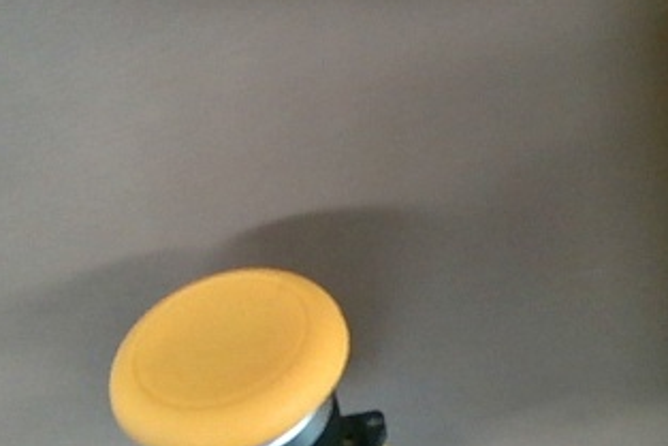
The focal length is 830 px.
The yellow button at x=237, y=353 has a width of 43 mm.
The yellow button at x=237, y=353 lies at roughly 143 mm from the camera.
